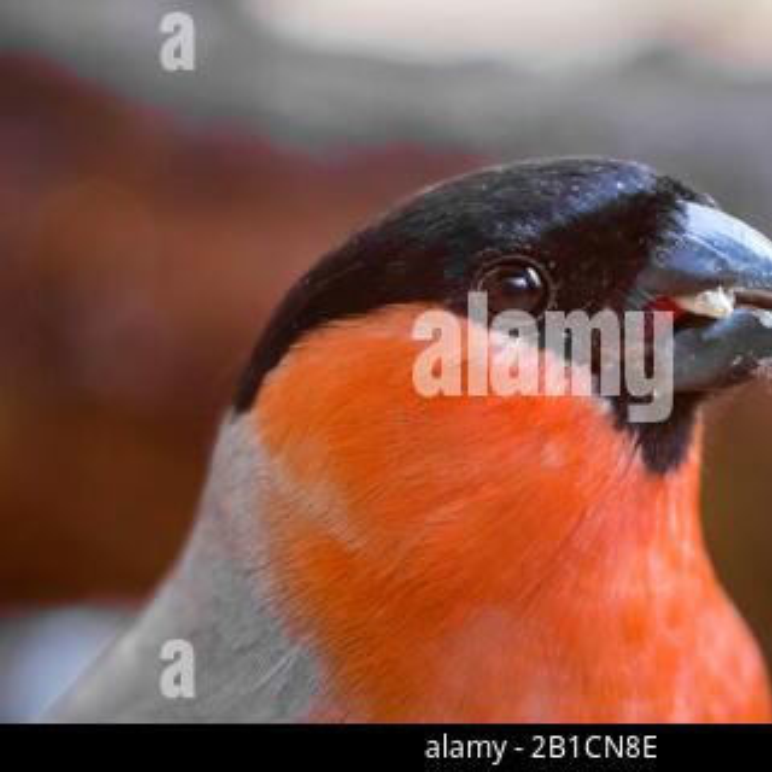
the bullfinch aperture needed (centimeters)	5
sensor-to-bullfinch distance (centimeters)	14
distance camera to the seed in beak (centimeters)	14
